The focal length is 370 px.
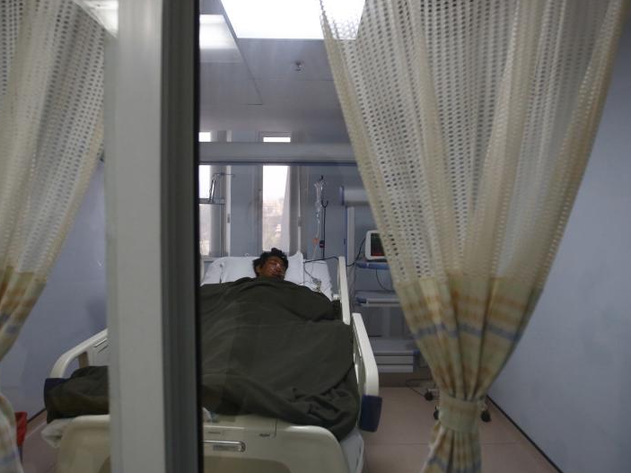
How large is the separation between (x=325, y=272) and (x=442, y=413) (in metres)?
1.92

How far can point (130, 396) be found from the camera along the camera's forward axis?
658 mm

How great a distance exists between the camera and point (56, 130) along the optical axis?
75 cm

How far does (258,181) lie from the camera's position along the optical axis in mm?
2449

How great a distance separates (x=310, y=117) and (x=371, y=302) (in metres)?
1.20

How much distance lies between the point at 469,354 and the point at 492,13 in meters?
0.60

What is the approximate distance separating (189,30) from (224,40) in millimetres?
1163

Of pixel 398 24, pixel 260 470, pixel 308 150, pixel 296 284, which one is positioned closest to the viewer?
pixel 398 24

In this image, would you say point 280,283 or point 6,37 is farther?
point 280,283

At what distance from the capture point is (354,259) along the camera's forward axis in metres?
2.53

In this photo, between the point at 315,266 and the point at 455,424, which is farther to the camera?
the point at 315,266

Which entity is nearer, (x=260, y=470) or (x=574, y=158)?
(x=574, y=158)

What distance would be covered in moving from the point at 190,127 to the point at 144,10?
208 millimetres

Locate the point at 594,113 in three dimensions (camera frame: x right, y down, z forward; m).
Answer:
(0.48, -0.21, 0.64)

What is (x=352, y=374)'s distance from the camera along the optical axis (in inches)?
62.9

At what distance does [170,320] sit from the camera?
0.66 meters

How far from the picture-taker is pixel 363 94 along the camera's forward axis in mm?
653

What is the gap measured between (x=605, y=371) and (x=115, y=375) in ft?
5.14

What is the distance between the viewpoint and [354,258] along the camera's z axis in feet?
8.26

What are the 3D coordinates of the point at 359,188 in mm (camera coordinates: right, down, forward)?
(191, -212, 1609)

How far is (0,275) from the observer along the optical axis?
2.57 feet

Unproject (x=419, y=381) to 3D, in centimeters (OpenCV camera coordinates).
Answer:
(51, 71, 184)

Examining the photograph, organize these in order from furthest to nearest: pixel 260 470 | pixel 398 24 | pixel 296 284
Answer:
pixel 296 284 > pixel 260 470 > pixel 398 24
